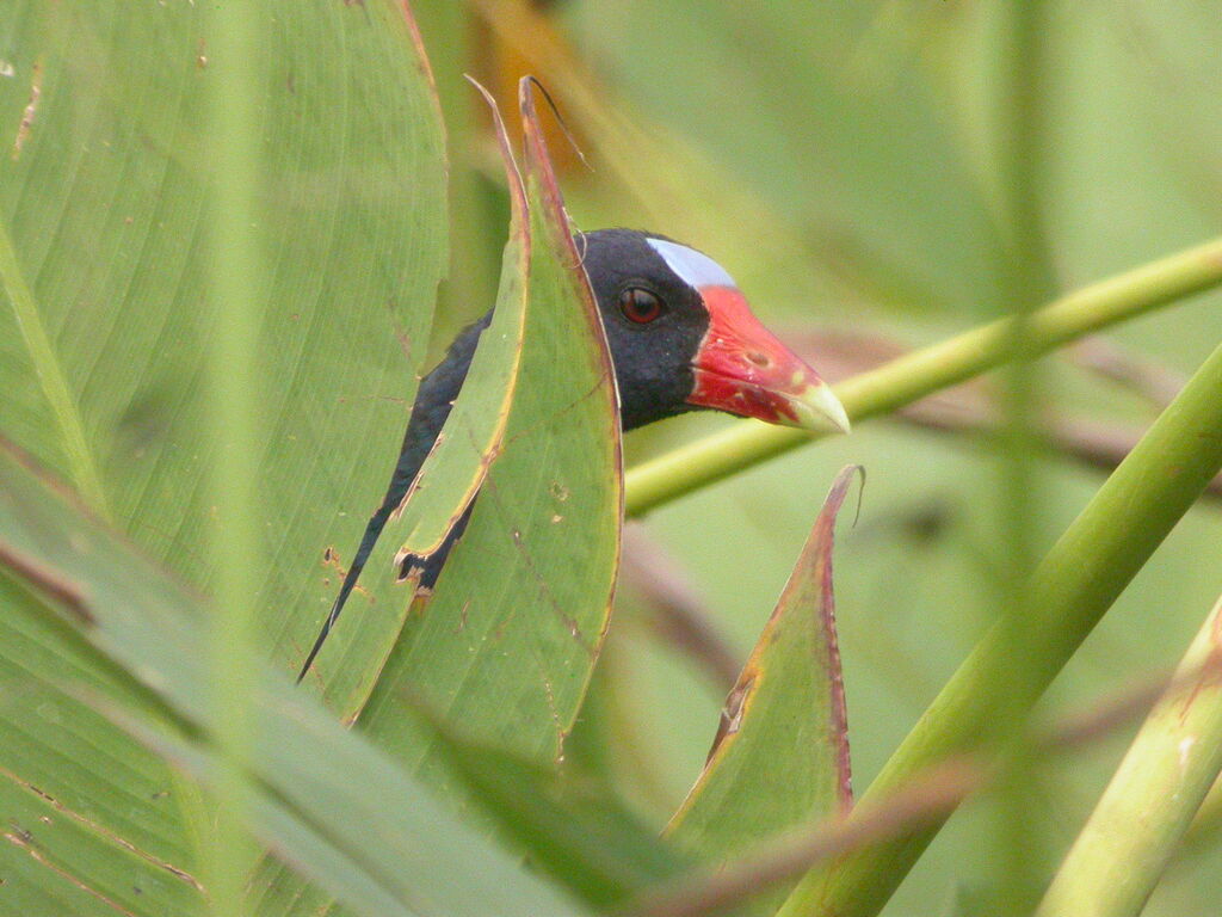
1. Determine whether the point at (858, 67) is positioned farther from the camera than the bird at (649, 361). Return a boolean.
False
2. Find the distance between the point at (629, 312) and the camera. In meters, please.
About 0.379 m
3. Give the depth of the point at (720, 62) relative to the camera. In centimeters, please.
About 16.7 cm
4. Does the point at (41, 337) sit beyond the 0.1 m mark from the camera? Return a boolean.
True
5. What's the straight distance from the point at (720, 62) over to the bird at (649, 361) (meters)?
About 0.210 m
